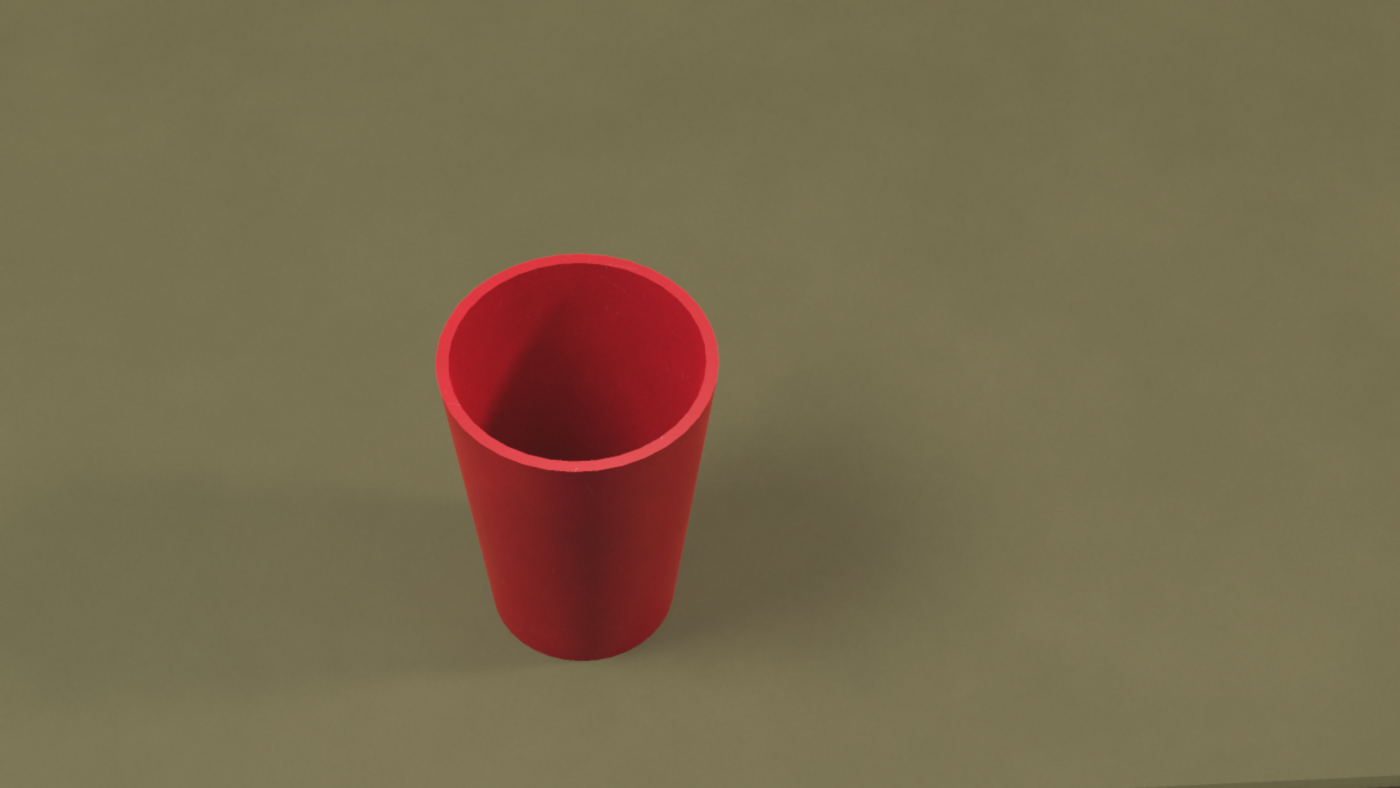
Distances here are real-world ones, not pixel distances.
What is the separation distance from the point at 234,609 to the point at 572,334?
4.67 inches

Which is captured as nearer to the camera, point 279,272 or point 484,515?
point 484,515

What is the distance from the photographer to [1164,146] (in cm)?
94.5

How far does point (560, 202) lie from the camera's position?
3.045 ft

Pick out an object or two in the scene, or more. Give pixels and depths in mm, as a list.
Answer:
- cup (573, 399): 822 mm

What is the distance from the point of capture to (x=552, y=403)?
82.1 centimetres

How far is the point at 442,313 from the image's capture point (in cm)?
90.1

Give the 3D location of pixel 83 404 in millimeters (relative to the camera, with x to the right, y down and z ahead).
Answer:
(-170, 3, 879)

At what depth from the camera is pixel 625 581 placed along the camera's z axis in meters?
0.797

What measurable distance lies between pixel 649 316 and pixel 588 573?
66 millimetres

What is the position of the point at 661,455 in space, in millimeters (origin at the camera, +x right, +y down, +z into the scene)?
(-9, 15, 755)

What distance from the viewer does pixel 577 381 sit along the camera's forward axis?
2.681 feet

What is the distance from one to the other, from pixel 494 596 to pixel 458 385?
73mm

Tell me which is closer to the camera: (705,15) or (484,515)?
(484,515)

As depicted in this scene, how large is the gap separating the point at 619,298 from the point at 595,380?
3.1cm

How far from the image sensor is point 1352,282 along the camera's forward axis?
0.913m

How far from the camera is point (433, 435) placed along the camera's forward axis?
0.873 metres

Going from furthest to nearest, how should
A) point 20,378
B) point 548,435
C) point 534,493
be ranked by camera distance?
point 20,378 > point 548,435 > point 534,493
